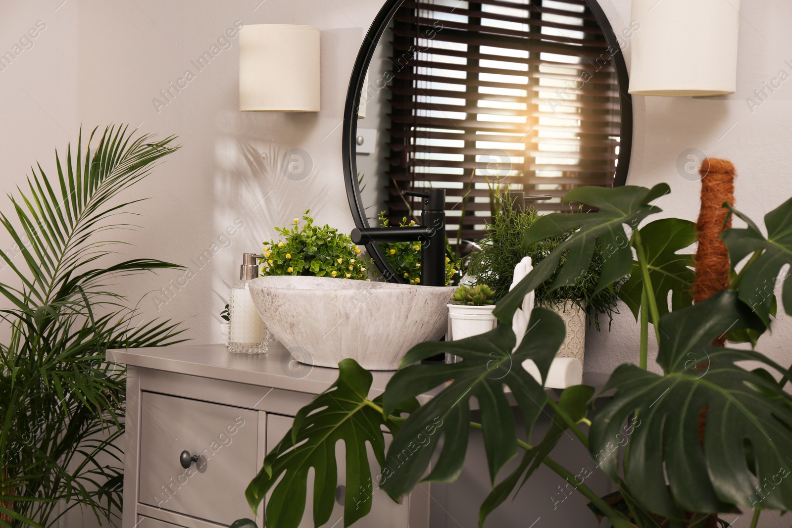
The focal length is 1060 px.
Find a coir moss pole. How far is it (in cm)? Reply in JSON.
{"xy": [712, 230], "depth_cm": 157.9}
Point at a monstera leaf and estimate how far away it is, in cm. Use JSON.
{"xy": [458, 395], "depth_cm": 140.3}
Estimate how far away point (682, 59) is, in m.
1.828
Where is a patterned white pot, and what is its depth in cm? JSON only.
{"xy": [572, 329], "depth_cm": 188.5}
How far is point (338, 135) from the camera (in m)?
2.548
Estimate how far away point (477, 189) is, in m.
2.216
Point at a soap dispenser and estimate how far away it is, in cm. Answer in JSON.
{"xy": [246, 312], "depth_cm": 218.6}
